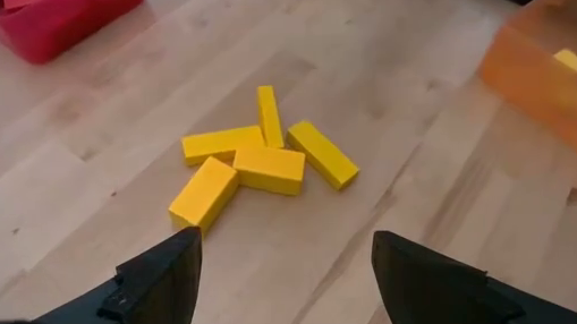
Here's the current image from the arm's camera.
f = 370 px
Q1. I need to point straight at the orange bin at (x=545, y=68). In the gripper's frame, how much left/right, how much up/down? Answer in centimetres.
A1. Shift 27.8cm right and 4.2cm up.

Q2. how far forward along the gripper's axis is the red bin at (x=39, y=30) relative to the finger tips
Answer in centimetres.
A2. Approx. 30.6cm.

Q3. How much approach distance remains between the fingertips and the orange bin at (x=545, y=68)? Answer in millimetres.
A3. Around 281mm to go.

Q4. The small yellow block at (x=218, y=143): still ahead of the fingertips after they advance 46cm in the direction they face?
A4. No.

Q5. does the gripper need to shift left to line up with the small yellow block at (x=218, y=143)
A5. Yes.

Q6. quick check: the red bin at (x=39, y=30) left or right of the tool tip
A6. Confirmed: left.

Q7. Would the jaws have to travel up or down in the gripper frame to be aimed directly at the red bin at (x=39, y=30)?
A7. It's up in the gripper's frame.

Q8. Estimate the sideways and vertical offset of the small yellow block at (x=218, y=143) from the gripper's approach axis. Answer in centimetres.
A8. Go 4.3cm left and 2.3cm down.

